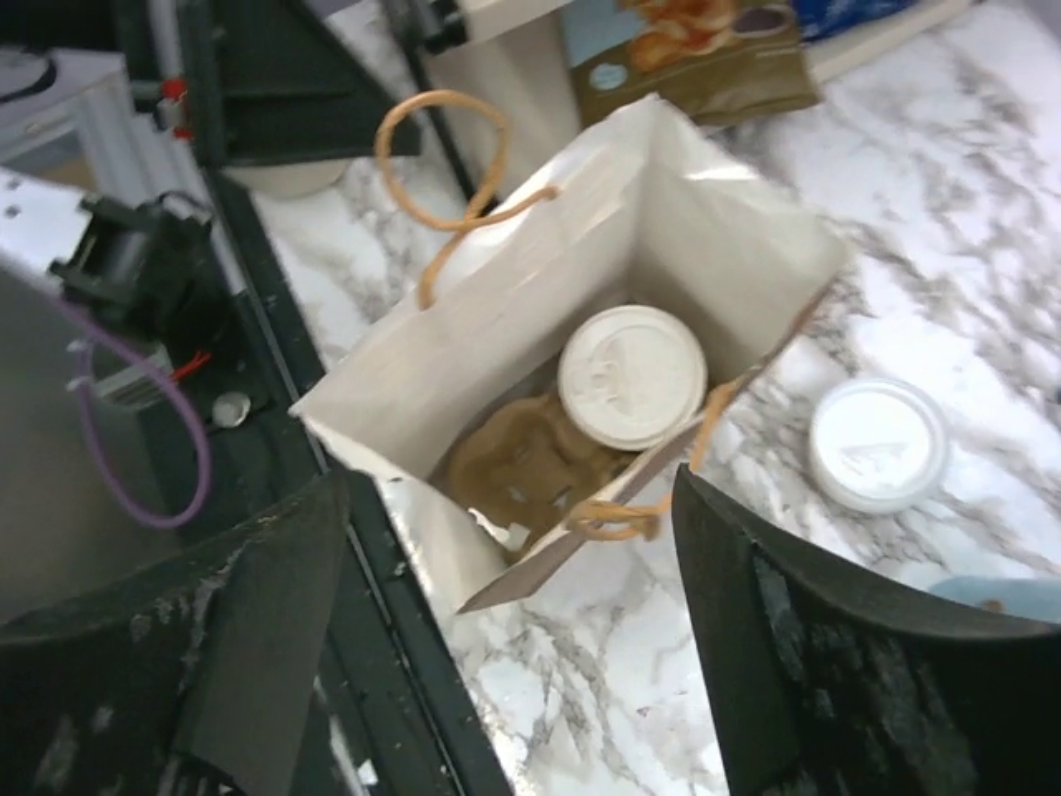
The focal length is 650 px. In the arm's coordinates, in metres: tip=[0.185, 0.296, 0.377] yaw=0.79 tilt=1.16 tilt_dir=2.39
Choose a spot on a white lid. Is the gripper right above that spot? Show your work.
White lid: pixel (632, 364)
Spot straight below the gripper: (555, 561)
Gap right in the picture ≈ 0.053 m
Gap up in the picture ≈ 0.110 m
Picture right, in the arm's axes = (cos(yaw), sin(yaw)) = (cos(0.79), sin(0.79)) = (0.704, 0.710)
Picture up, in the arm's axes = (-sin(yaw), cos(yaw)) = (-0.710, 0.704)
Move = gap right × picture right + gap up × picture up = 0.053 × (0.704, 0.710) + 0.110 × (-0.710, 0.704) = (-0.041, 0.115) m
Target = tip + move = (0.185, 0.296) + (-0.041, 0.115) = (0.144, 0.411) m
Distance to move = √((-0.041)² + 0.115²) = 0.122 m
Lined up (within 0.02 m)? 0.122 ≥ 0.02, so no
